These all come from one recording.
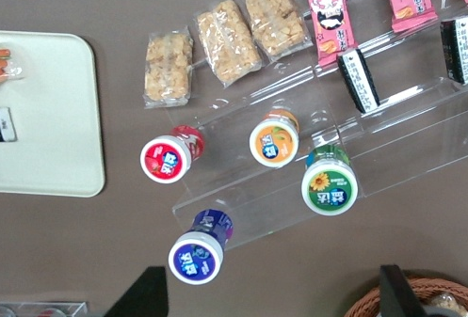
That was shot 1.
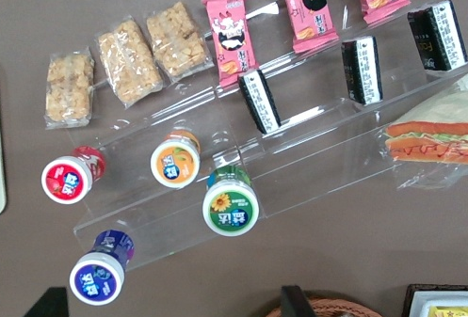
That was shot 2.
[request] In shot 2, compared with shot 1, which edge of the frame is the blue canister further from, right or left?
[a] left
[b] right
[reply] [b] right
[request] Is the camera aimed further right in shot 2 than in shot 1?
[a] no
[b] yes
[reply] [b] yes
